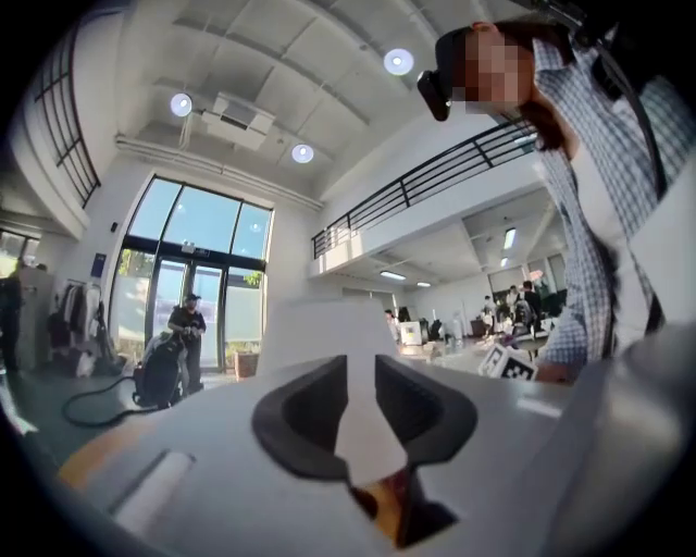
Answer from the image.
point (249, 176) vs point (423, 288) farther: point (423, 288)
point (367, 175) vs point (442, 193) farther: point (367, 175)
point (227, 374) vs point (252, 309) farther: point (252, 309)
